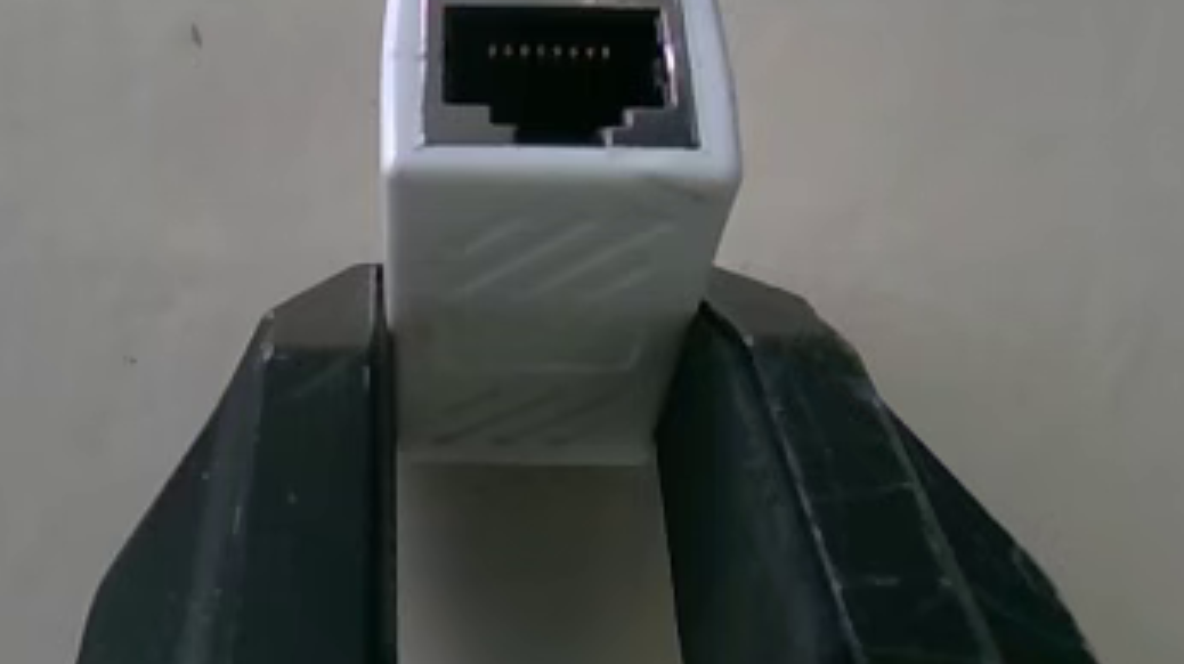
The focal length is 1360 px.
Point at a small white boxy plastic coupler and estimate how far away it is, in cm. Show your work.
Pixel: (549, 196)
Endpoints: (388, 212), (727, 212)
Size in pixels = 727 − 388 = 339 px
Physical size ≈ 2.0 cm
Depth = focal length × physical size / size in pixels = 1360 × 2.0 / 339 = 8.0 cm
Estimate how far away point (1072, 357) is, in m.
0.106
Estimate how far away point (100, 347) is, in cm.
10.8
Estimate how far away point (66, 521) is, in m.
0.103
